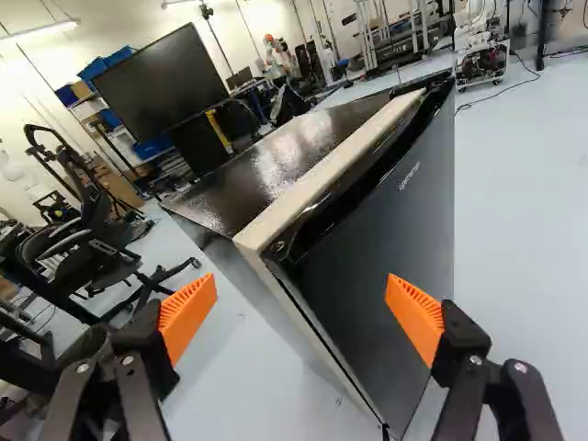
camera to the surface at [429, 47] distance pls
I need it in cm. Around 474.6 centimetres.
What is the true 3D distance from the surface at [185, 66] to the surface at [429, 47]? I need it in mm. roughly 5229 millimetres
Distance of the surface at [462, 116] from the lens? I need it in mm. Maybe 2102 millimetres.
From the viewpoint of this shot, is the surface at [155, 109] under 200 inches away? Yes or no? yes
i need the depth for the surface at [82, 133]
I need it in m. 3.238 metres or so.
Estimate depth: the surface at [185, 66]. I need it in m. Roughly 2.367 metres from the viewpoint.
